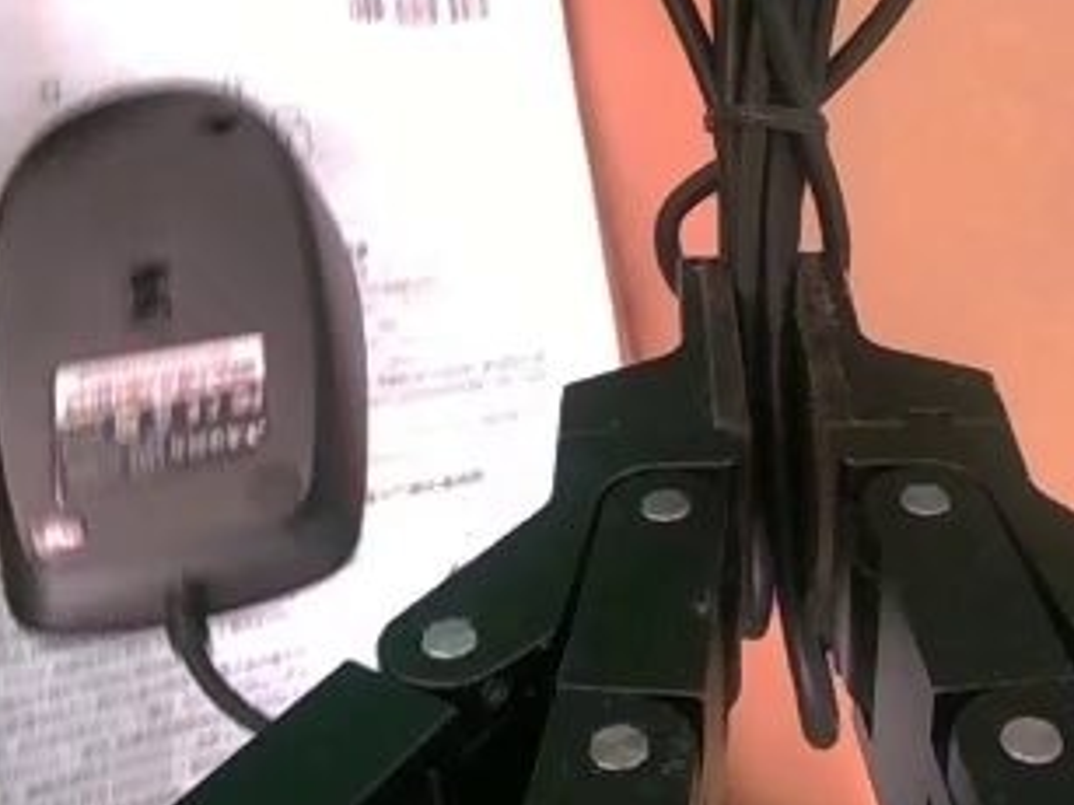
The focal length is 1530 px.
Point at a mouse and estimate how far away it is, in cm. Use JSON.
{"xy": [169, 302], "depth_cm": 25.5}
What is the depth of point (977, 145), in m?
0.34
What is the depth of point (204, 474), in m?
0.26
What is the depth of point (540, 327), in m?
0.34
